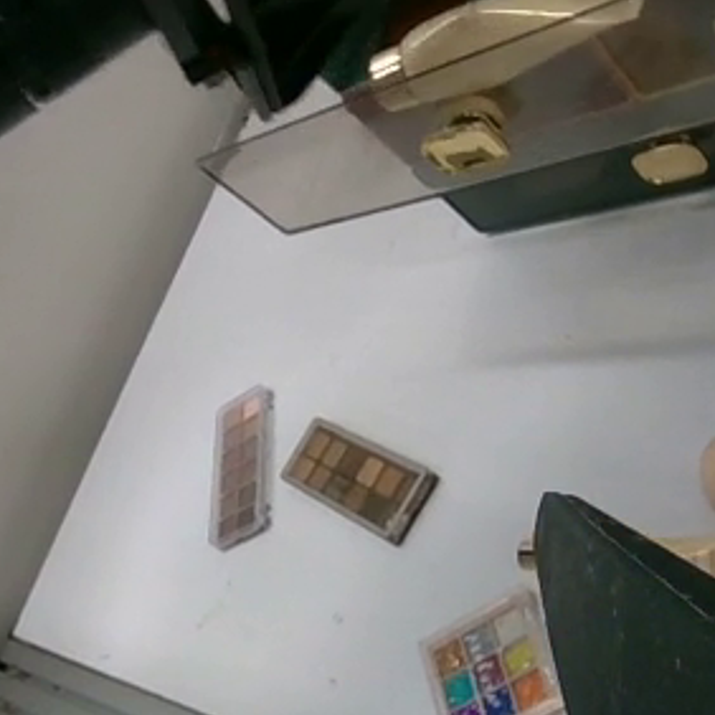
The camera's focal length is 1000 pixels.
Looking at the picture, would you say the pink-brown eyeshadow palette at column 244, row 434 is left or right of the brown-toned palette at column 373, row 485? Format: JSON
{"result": "left"}

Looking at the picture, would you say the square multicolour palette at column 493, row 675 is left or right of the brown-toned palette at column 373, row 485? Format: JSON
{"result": "right"}

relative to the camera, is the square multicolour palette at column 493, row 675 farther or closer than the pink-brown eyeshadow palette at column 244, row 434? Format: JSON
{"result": "closer"}

